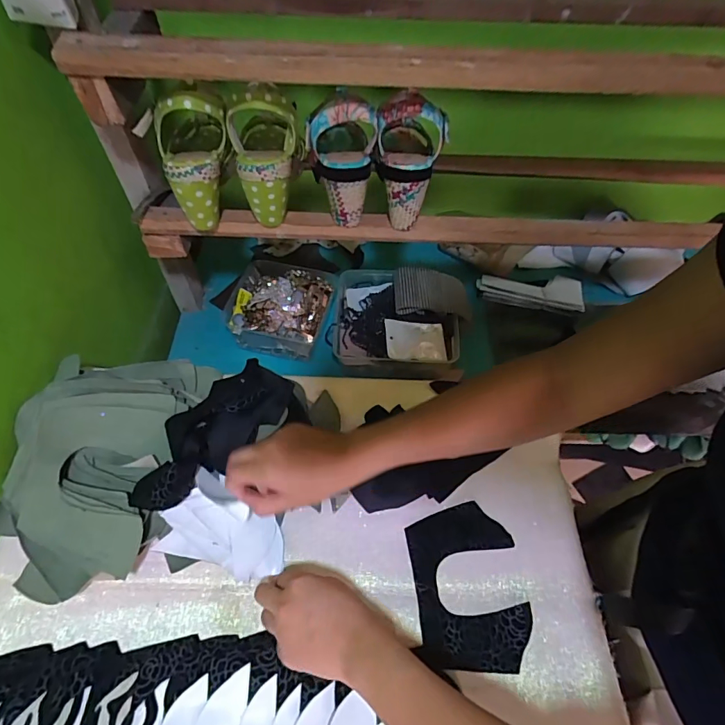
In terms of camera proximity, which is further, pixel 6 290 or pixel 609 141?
pixel 609 141

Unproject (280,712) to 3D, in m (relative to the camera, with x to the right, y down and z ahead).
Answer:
(-0.071, 0.302, 0.382)

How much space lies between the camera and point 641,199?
938 millimetres

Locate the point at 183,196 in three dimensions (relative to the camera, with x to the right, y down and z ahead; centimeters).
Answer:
(-20.6, -19.1, 51.2)

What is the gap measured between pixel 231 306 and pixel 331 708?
23.43 inches

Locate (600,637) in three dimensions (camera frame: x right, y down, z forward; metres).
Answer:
(0.232, 0.268, 0.433)

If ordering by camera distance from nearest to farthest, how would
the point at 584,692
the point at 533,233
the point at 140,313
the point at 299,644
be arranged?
the point at 299,644 → the point at 584,692 → the point at 533,233 → the point at 140,313

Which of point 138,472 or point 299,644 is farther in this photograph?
point 138,472

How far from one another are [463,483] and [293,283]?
0.437 m

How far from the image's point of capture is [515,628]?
43.3cm

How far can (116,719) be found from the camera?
37.3 centimetres

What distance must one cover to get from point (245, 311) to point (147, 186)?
0.223 m

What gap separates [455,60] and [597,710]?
62.0 cm

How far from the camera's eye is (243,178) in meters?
0.510

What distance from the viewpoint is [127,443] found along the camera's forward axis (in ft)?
1.516

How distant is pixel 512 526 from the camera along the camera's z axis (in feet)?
1.604

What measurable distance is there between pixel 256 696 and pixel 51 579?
0.718ft

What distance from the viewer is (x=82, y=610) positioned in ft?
1.392

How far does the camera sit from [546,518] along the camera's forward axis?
1.621ft

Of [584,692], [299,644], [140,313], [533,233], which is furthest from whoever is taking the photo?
[140,313]

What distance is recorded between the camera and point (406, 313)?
718 mm

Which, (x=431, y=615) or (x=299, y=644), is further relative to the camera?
(x=431, y=615)

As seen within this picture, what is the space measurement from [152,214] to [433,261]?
53.3 cm
